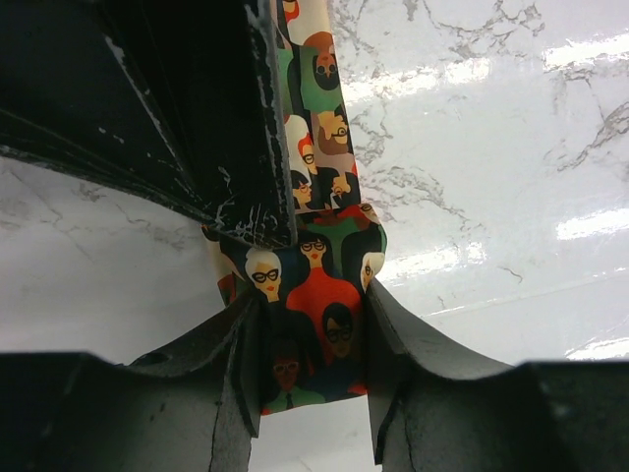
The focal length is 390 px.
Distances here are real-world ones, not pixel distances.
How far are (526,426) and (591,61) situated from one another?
0.617ft

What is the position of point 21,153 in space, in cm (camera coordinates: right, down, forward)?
(-5.8, -1.6, 7.4)

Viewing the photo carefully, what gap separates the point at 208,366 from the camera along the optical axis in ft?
0.228

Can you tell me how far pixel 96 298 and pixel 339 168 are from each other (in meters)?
0.113

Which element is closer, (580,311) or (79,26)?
(79,26)

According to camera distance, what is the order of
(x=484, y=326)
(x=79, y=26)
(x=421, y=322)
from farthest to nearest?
1. (x=484, y=326)
2. (x=421, y=322)
3. (x=79, y=26)

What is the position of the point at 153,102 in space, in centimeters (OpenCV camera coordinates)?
(-3.3, -2.6, 7.5)

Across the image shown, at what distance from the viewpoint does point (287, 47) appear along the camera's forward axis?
14.6 centimetres

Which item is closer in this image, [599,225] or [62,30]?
[62,30]

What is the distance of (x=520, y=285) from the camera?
17.9 centimetres

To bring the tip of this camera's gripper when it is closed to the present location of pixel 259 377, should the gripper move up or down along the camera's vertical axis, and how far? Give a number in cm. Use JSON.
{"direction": "down", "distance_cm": 2.3}

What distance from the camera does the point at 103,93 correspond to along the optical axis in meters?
0.072

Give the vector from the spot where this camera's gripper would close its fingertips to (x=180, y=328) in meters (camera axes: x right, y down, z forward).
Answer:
(-0.058, 0.020, 0.015)

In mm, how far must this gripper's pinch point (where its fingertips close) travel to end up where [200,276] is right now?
50

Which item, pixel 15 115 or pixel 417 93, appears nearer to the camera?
pixel 15 115

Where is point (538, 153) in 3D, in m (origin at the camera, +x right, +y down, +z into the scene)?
(0.096, -0.037, 0.170)

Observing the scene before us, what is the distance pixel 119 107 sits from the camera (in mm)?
75

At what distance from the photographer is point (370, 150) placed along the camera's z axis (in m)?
0.161

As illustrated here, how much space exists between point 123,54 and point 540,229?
0.176 meters

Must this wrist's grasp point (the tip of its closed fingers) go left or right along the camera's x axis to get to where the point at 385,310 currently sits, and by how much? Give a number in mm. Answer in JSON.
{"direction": "right", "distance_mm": 20}

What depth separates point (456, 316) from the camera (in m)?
0.178

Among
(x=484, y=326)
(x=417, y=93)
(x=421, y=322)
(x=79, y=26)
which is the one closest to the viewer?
(x=79, y=26)

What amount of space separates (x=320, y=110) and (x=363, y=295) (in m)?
0.074

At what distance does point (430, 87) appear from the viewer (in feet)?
0.523

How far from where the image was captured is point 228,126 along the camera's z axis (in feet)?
0.271

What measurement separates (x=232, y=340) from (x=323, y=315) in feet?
0.126

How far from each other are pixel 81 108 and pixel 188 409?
6.0 cm
